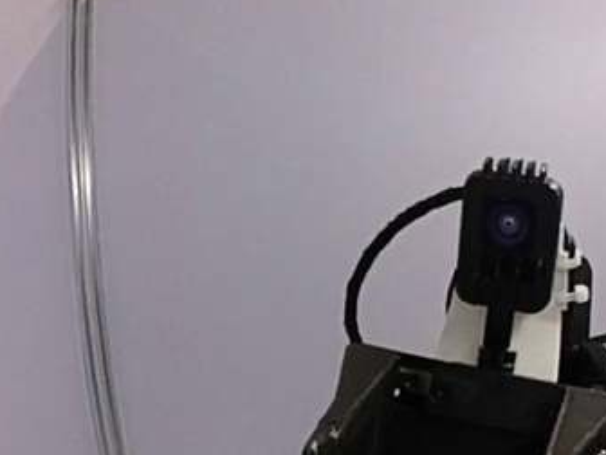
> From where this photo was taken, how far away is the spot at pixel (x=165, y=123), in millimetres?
roughly 874 mm
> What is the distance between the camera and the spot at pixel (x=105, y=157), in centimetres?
roughly 91.8 cm
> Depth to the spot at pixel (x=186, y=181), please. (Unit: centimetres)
roughly 85.7 cm
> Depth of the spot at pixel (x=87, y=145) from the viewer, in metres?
roughly 0.924 m
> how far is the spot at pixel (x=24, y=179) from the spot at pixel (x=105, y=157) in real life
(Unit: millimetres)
roughly 140 mm
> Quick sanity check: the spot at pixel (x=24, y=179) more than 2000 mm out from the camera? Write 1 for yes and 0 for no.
0
